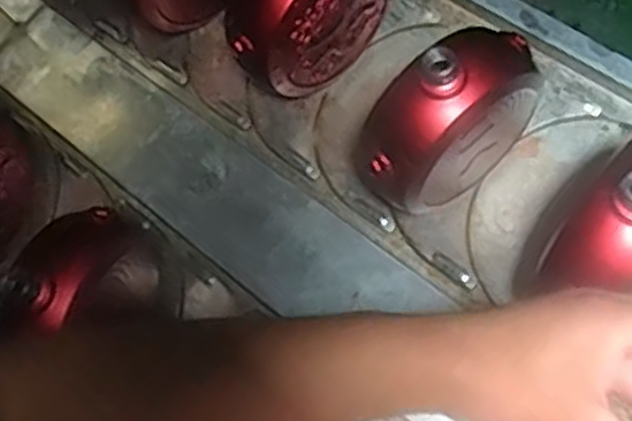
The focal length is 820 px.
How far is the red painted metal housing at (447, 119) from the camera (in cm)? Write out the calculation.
Edge pixels: (525, 39), (372, 193)
Actual span: about 15.0 cm
Span in the image = sqrt((525 - 372)^2 + (193 - 39)^2) = 217 px
Distance from the camera = focal length * actual span / span in the image = 820 * 15.0 / 217 = 56.7 cm
